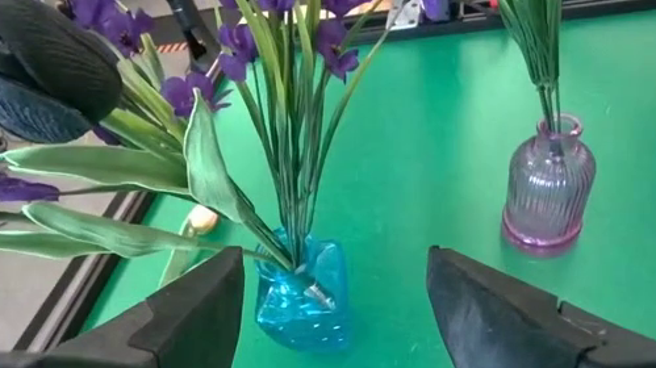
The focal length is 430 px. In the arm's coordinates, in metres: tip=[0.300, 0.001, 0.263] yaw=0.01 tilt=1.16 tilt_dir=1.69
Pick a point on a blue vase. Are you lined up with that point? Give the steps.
Blue vase: pixel (297, 299)
Where the gripper would land if it went straight down: below the image
Offset right in the image ≈ -0.054 m
Offset up in the image ≈ 0.099 m
Image right, in the arm's axes = (cos(yaw), sin(yaw)) = (cos(0.01), sin(0.01)) = (1.000, 0.010)
Image up, in the arm's axes = (-sin(yaw), cos(yaw)) = (-0.010, 1.000)
Move = offset right * image right + offset up * image up = -0.054 * (1.000, 0.010) + 0.099 * (-0.010, 1.000) = (-0.055, 0.098) m
Goal = tip + move = (0.300, 0.001) + (-0.055, 0.098) = (0.245, 0.099) m
Length of the move = sqrt((-0.055)^2 + 0.098^2) = 0.112 m
Lined up (within 0.02 m)? 0.112 >= 0.02, so no
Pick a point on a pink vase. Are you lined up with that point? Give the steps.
Pink vase: pixel (546, 193)
Where the gripper would land if it went straight down: below the image
Offset right in the image ≈ 0.140 m
Offset up in the image ≈ 0.168 m
Image right, in the arm's axes = (cos(yaw), sin(yaw)) = (cos(0.01), sin(0.01)) = (1.000, 0.010)
Image up, in the arm's axes = (-sin(yaw), cos(yaw)) = (-0.010, 1.000)
Move = offset right * image right + offset up * image up = 0.140 * (1.000, 0.010) + 0.168 * (-0.010, 1.000) = (0.138, 0.169) m
Goal = tip + move = (0.300, 0.001) + (0.138, 0.169) = (0.438, 0.170) m
Length of the move = sqrt(0.138^2 + 0.169^2) = 0.218 m
Lined up (within 0.02 m)? 0.218 >= 0.02, so no
